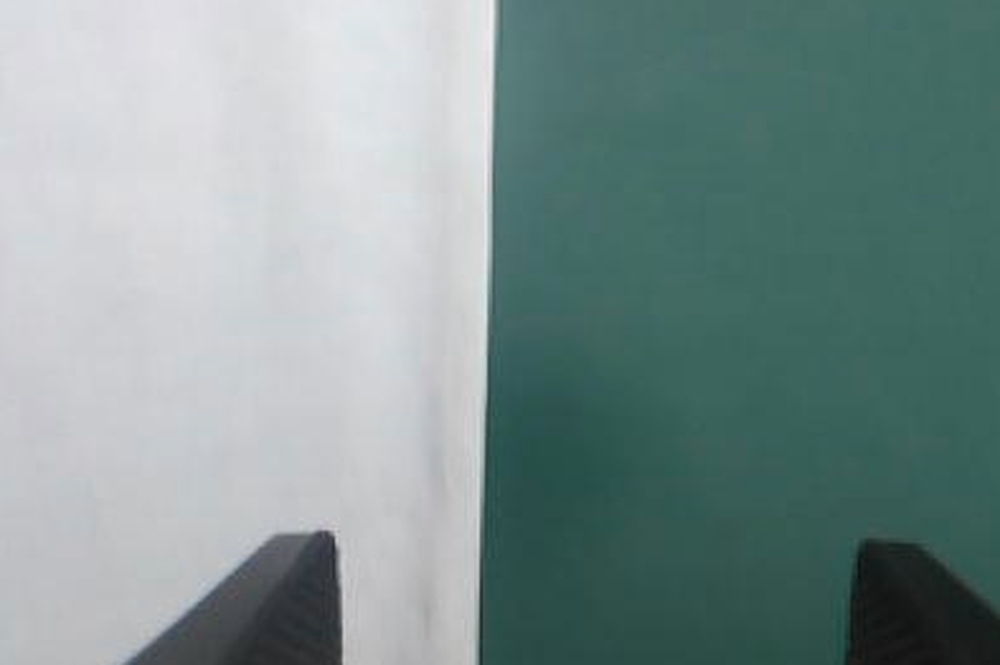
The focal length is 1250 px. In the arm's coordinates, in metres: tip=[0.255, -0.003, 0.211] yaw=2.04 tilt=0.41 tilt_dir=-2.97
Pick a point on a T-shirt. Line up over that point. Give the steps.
T-shirt: pixel (105, 128)
Going straight down, the gripper lands at: (501, 475)
Offset right in the picture ≈ -0.077 m
Offset up in the picture ≈ 0.066 m
Picture right, in the arm's axes = (cos(yaw), sin(yaw)) = (cos(2.04), sin(2.04)) = (-0.452, 0.892)
Picture up, in the arm's axes = (-sin(yaw), cos(yaw)) = (-0.892, -0.452)
Move = offset right × picture right + offset up × picture up = -0.077 × (-0.452, 0.892) + 0.066 × (-0.892, -0.452) = (-0.024, -0.099) m
New position = tip + move = (0.255, -0.003) + (-0.024, -0.099) = (0.231, -0.102) m
Distance to move = √((-0.024)² + (-0.099)²) = 0.102 m
Already lined up (within 0.02 m)? 0.102 ≥ 0.02, so no
